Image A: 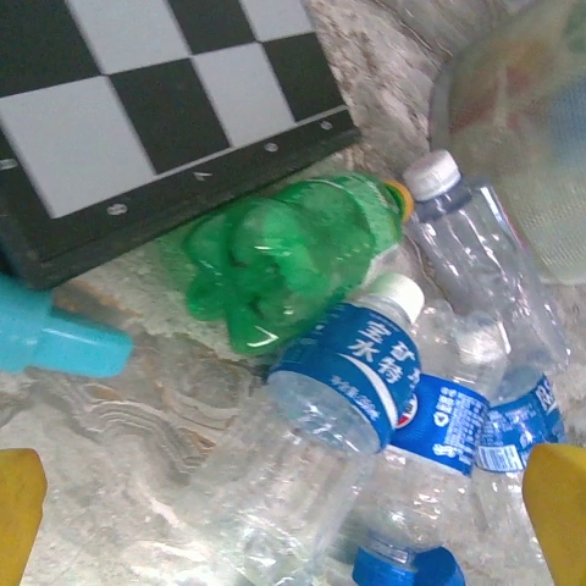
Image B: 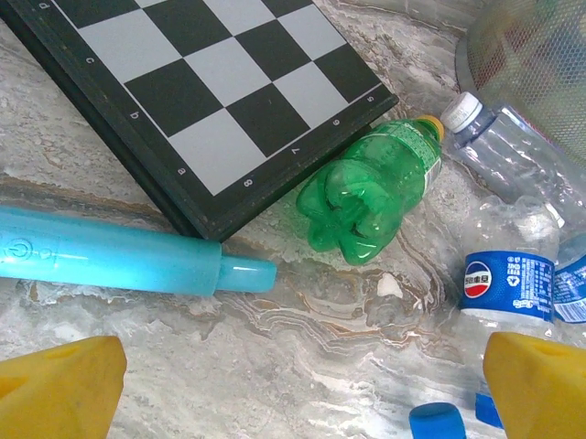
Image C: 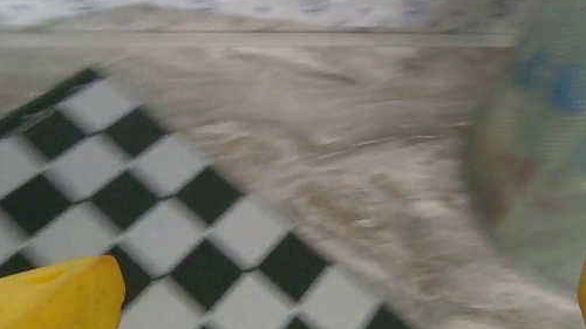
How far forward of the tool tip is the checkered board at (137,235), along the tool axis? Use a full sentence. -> Ignoring sideways offset, the checkered board at (137,235) is ahead of the fingertips along the approach axis by 6.6 inches.
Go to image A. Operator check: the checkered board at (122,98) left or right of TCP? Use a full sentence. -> In the photo, the checkered board at (122,98) is found to the left of the gripper.
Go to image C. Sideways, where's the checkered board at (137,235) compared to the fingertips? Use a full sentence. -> The left/right gap between the gripper fingers and the checkered board at (137,235) measures 5.5 inches left.
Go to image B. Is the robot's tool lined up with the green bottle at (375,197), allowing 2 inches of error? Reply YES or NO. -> YES.
